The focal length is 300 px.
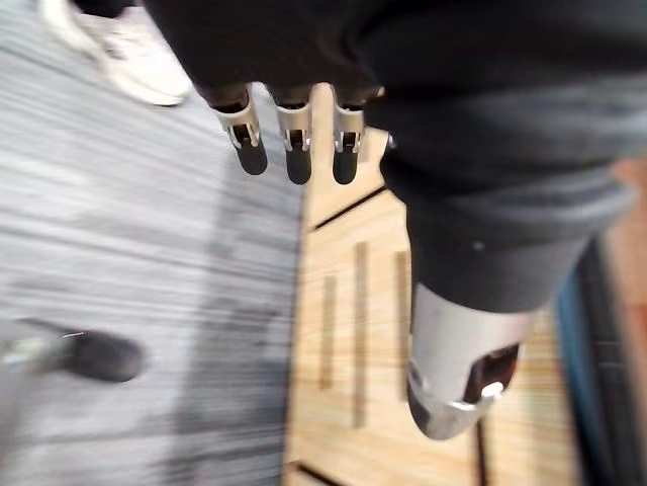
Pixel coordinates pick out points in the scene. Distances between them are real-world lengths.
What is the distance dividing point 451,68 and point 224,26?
5.8cm

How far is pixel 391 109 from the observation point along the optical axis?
60 mm

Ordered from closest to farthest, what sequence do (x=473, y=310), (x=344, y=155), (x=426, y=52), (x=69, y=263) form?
(x=426, y=52) → (x=473, y=310) → (x=344, y=155) → (x=69, y=263)

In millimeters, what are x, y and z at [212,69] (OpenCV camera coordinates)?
(-35, -54, 91)

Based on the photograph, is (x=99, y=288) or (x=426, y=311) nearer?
(x=426, y=311)

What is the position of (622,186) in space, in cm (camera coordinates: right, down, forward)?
(5.4, -1.2, 5.7)

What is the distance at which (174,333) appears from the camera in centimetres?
58.9

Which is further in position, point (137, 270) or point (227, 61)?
point (137, 270)

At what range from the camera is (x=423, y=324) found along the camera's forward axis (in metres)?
0.08

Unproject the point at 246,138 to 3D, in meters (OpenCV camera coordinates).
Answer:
(-0.045, -0.059, 0.159)

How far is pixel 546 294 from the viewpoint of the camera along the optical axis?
0.07 metres

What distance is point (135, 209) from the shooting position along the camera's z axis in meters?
0.60

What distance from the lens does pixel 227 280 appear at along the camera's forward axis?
661mm

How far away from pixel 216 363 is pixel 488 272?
655mm

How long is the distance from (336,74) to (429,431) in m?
0.11

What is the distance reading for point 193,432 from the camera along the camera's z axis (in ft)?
1.90

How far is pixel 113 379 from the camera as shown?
52.5cm

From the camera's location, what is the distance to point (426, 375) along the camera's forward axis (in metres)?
0.09

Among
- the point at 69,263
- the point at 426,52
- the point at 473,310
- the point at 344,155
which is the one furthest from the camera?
the point at 69,263

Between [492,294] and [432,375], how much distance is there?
3.7cm

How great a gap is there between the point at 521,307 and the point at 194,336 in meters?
0.64

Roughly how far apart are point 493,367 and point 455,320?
0.02m

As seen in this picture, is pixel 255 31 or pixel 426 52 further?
pixel 255 31
